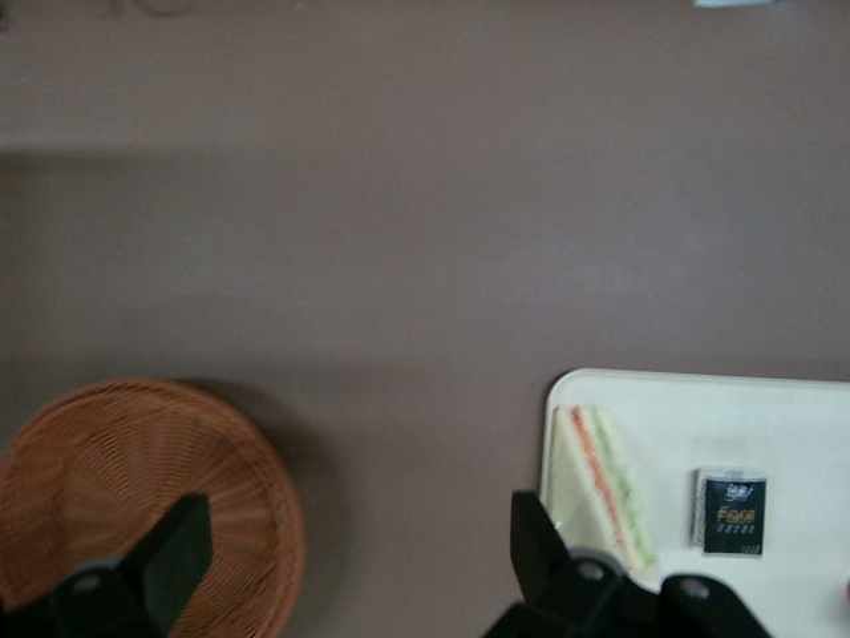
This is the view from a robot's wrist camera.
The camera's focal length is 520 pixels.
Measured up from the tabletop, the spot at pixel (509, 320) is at 0 millimeters.
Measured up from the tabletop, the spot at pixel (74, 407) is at 49 millimeters.
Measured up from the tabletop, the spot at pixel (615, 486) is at 61 millimeters.
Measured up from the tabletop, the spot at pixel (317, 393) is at 0 millimeters.
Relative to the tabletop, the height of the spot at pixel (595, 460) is 43 millimeters.
